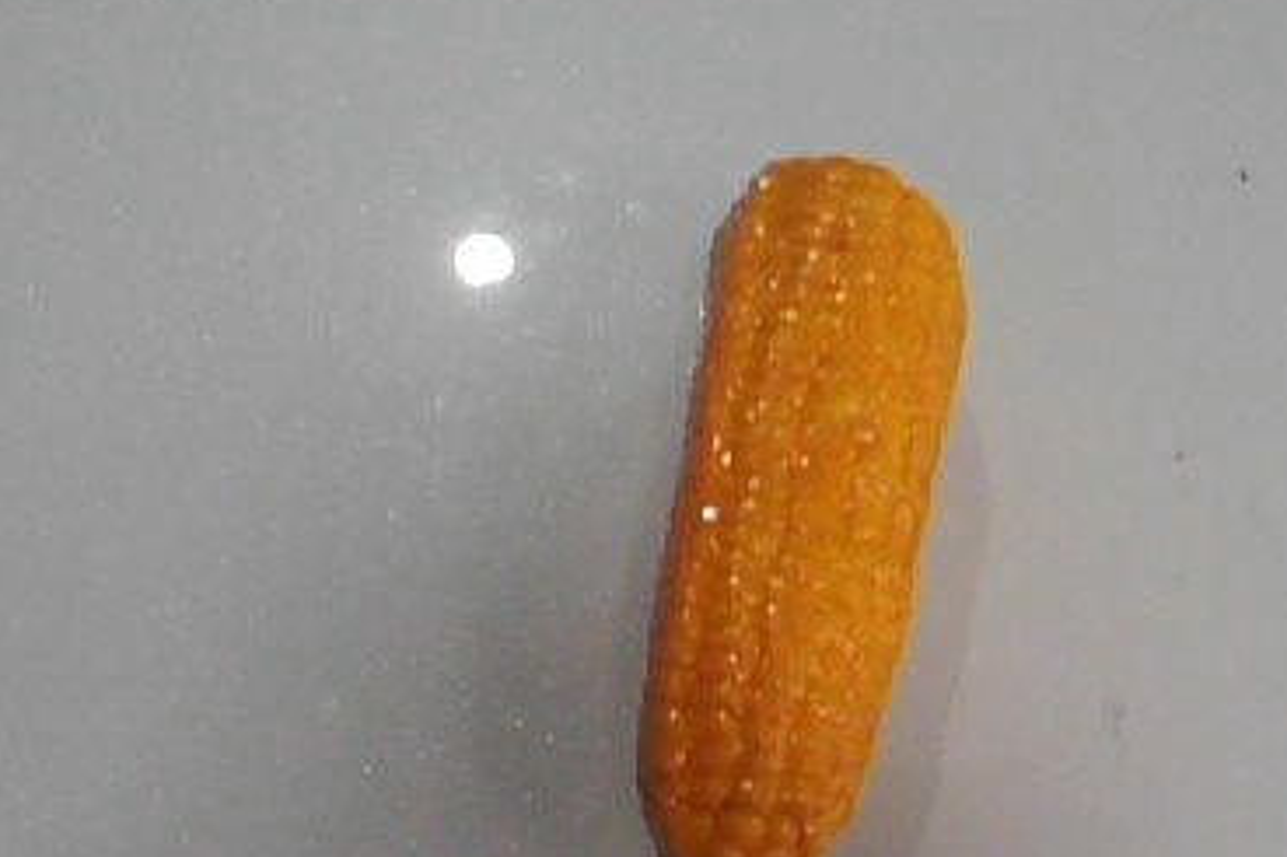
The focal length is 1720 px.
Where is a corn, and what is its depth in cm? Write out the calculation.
Location: (837, 299)
Opposite edges: (669, 526), (914, 565)
Span in pixels = √((914 − 669)² + (565 − 526)²) = 248 px
Actual span ≈ 4.0 cm
Depth = focal length × actual span / span in pixels = 1720 × 4.0 / 248 = 27.7 cm
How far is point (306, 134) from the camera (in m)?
0.344
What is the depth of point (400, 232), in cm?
33.7
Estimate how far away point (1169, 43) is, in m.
0.356
